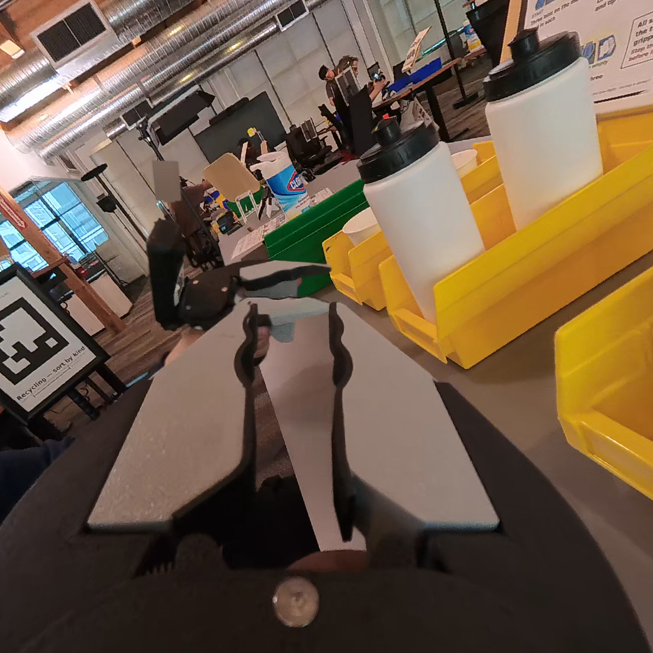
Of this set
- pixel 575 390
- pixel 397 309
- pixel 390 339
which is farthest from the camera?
pixel 390 339

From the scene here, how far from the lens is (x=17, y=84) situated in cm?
359.4

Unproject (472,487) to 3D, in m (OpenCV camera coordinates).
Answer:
(0.026, 0.029, 0.071)

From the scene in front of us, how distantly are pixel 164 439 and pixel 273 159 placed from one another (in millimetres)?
1039

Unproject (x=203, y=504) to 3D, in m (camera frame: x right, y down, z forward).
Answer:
(-0.022, 0.031, 0.063)

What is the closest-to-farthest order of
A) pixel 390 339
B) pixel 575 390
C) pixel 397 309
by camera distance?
pixel 575 390
pixel 397 309
pixel 390 339

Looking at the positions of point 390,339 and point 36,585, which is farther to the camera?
point 390,339

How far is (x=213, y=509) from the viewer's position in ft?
0.21

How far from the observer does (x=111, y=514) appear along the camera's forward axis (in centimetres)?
6.0

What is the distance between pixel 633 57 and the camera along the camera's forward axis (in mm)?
401

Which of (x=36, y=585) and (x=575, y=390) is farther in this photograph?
(x=575, y=390)

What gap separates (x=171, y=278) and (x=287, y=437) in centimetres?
20.7

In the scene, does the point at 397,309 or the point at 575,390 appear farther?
the point at 397,309

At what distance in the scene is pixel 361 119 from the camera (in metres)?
2.46

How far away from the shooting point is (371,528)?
7.1 centimetres

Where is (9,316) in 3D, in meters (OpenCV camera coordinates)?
(-0.750, -0.025, 0.834)

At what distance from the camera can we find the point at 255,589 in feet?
0.16

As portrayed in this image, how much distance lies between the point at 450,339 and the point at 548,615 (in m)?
0.30

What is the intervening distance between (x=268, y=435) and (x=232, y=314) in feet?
5.51

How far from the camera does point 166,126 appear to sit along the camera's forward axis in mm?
1662

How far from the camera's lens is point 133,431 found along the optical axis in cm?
7.5

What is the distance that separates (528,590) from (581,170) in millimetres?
376
